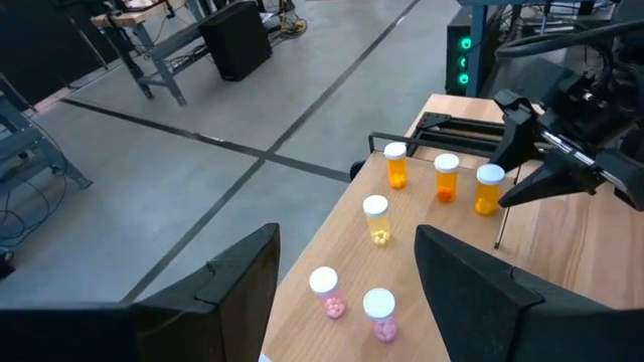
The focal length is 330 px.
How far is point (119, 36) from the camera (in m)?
3.12
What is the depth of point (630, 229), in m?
0.48
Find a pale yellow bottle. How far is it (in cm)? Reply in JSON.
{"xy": [376, 204], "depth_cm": 35.2}
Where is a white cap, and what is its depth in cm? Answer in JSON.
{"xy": [378, 302], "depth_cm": 27.3}
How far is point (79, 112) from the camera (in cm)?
354.6
